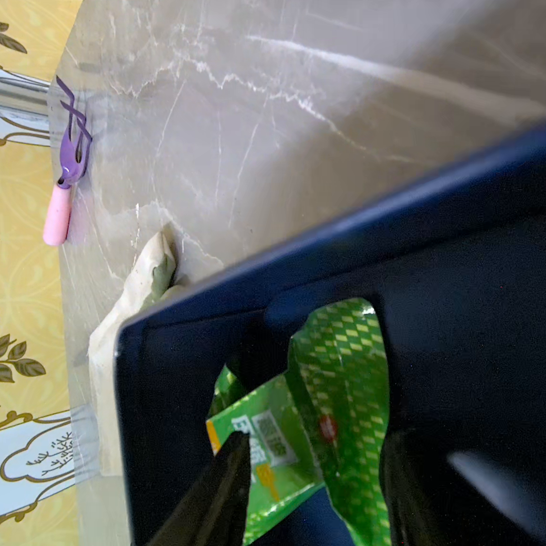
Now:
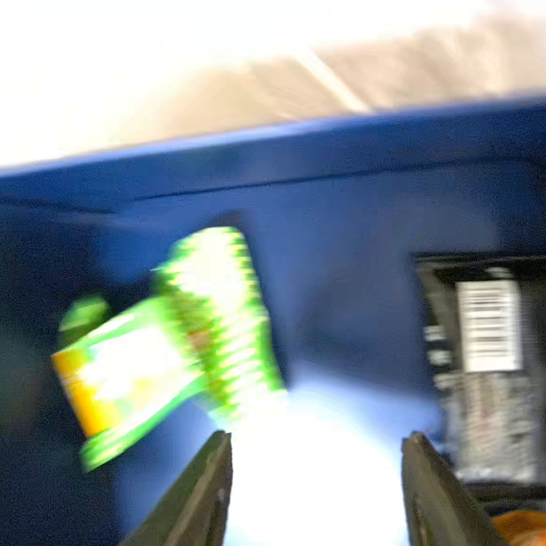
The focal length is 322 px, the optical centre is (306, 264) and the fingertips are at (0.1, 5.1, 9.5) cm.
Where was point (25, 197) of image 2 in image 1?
[194, 314]
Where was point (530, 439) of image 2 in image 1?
out of view
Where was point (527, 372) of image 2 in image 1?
out of view
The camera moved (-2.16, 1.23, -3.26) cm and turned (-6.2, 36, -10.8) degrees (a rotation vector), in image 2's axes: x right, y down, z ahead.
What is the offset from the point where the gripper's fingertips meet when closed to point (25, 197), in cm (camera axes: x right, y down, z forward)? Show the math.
Match in image 1: (194, 314)
Lens distortion: small
Corrected for the turn = (194, 314) rotated by (6.2, -36, 10.8) degrees = (-163, 235)
Parallax in x = -163 − 25 = -188 px
Pixels from centre = -163 − 306 = -469 px
Depth = (focal length × move right − pixels from centre × move ahead) ÷ parallax = (322 × (-2.16) − (-469) × (-3.26)) ÷ (-188) = (-695.52 − 1528.94) ÷ (-188) = -2224.46 ÷ (-188) = 11.8 cm
Right of the camera ≈ -10.4 cm
Down from the camera ≈ -2.3 cm
From the fingertips = (right, down, depth) − fingertips = (-10.4, -2.3, 11.8) − (0.1, 5.1, 9.5) = (-10.5, -7.4, 2.3) cm
Between the fingers? no
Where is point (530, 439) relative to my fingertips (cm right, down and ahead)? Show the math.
Match in image 1: out of view, so can't triangulate
Depth by eye ≈ 10.3 cm
Right of the camera ≈ 7.2 cm
Down from the camera ≈ 5.2 cm
From the fingertips = (right, down, depth) − fingertips = (7.2, 5.2, 10.3) − (0.1, 5.1, 9.5) = (7.1, 0.1, 0.8) cm
Between the fingers? no
